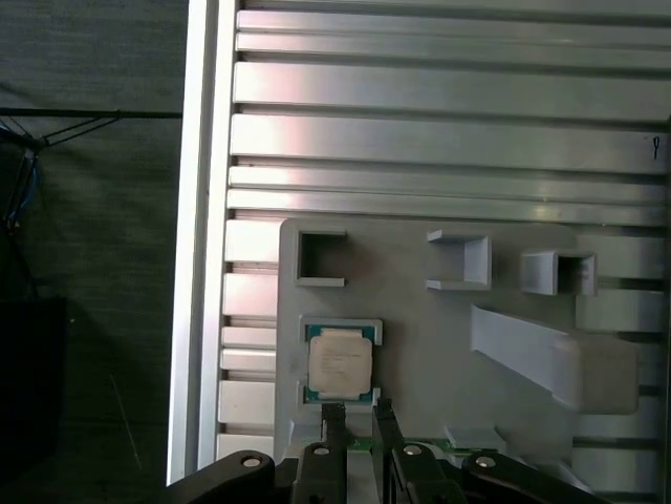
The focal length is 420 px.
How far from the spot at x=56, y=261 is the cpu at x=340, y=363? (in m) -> 1.196 m
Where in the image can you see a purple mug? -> not in this picture
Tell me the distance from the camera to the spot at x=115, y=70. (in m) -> 1.200 m
